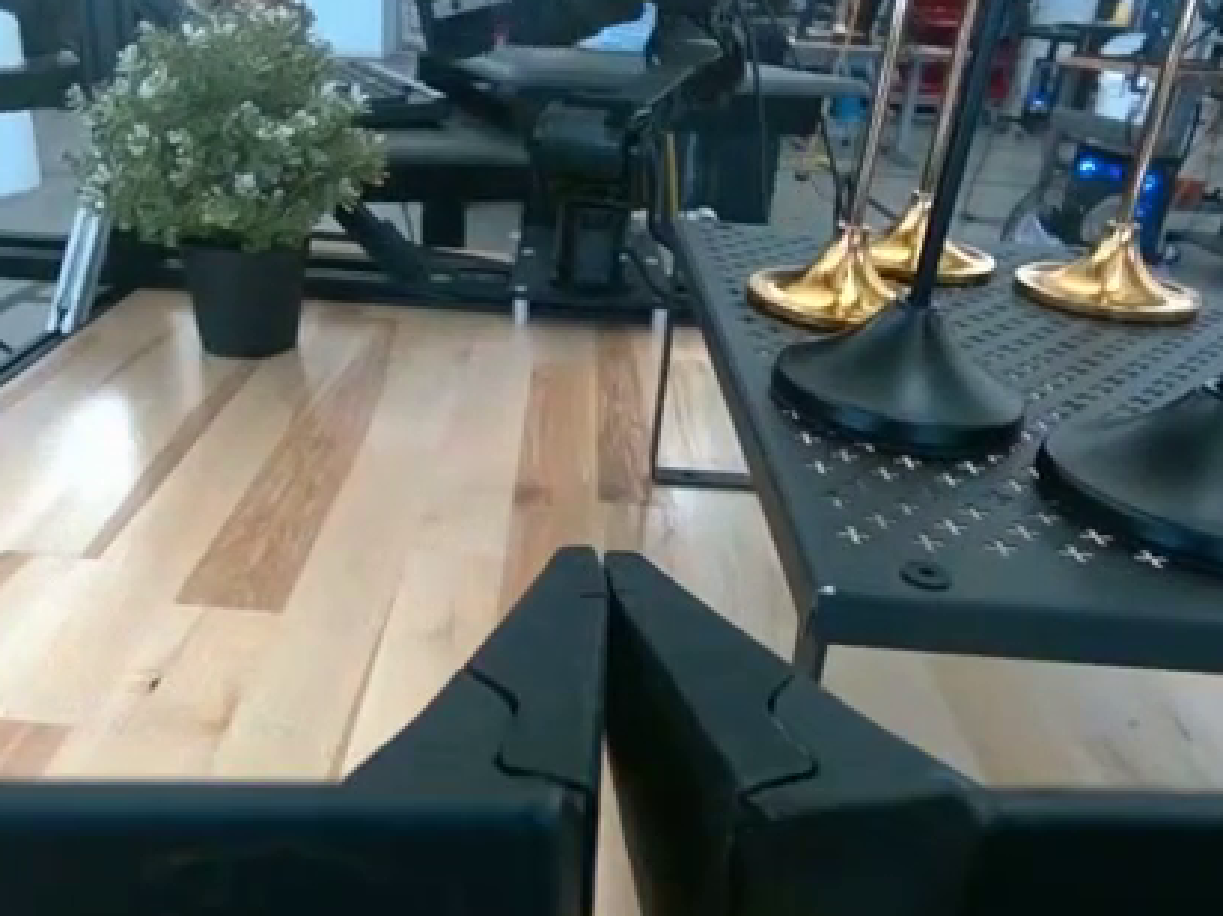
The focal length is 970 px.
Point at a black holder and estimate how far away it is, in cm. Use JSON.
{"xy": [1185, 477], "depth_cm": 21.6}
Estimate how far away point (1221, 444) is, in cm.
21.7
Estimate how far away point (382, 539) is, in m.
0.459
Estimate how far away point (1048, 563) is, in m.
0.206
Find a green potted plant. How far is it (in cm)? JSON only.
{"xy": [227, 156], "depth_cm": 55.9}
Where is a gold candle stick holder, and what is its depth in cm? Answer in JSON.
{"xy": [828, 295], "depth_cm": 34.7}
